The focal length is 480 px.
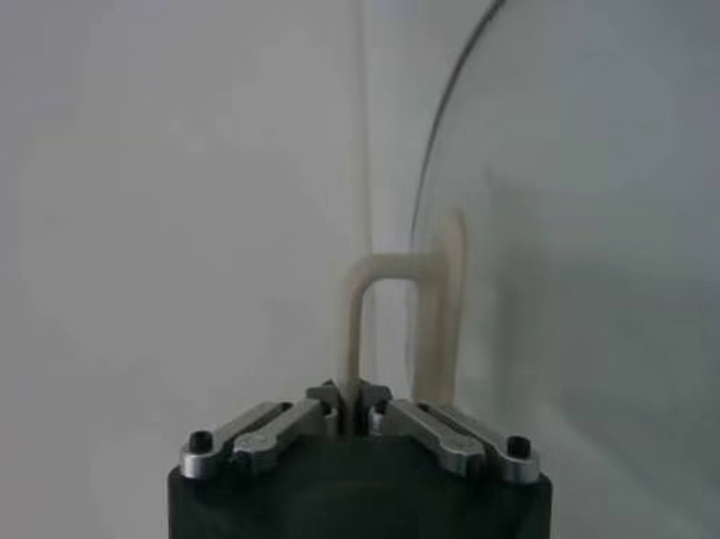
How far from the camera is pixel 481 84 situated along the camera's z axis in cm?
22.7

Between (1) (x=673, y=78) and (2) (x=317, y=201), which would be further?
(2) (x=317, y=201)

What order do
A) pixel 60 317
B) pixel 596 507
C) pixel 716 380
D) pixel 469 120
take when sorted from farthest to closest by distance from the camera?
pixel 60 317, pixel 469 120, pixel 596 507, pixel 716 380

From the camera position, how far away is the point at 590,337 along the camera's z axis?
170 mm

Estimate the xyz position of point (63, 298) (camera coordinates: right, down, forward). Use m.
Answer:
(-0.294, 0.028, 0.457)

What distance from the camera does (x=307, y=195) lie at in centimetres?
47.5

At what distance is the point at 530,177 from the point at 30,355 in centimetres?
49.9

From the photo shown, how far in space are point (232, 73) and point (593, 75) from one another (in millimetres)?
358

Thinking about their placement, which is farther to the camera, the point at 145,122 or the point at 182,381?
the point at 182,381

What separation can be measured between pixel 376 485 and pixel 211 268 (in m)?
0.38

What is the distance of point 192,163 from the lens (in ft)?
1.47

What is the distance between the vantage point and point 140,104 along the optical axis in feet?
1.40

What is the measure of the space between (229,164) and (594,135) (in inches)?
14.25

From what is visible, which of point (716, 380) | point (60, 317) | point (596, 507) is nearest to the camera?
point (716, 380)

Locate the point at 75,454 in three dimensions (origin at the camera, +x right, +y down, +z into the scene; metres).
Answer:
(-0.309, 0.201, 0.499)

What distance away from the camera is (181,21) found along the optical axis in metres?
0.42

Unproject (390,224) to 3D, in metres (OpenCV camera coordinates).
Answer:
(0.026, -0.038, 0.418)

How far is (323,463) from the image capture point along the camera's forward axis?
15.1cm

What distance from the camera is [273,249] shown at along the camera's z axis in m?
0.48

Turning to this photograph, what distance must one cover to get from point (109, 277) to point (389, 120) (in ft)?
1.01

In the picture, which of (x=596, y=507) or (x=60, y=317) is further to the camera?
(x=60, y=317)

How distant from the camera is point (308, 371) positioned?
1.711 feet

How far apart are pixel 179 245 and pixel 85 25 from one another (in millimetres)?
208
